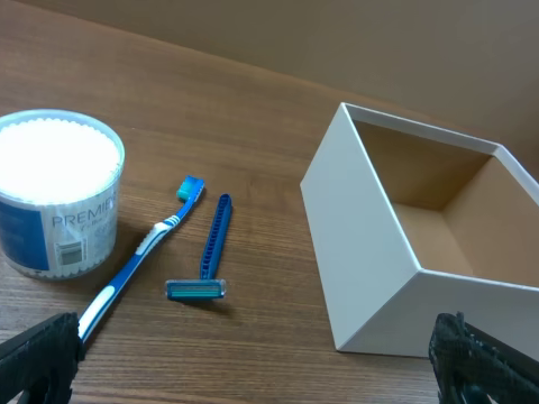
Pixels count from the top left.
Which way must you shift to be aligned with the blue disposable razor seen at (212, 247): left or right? left
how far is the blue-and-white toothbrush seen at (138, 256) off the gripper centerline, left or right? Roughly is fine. left: 9 cm
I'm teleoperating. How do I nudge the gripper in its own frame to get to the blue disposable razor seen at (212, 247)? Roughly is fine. left: 4 cm, down: 9 cm and forward: 18 cm
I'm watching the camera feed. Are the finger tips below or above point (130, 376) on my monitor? above
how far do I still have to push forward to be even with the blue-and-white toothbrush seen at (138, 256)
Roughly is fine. 15 cm
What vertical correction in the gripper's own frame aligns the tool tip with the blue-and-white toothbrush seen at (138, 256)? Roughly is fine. down: 8 cm
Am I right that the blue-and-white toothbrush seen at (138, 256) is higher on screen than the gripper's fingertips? yes
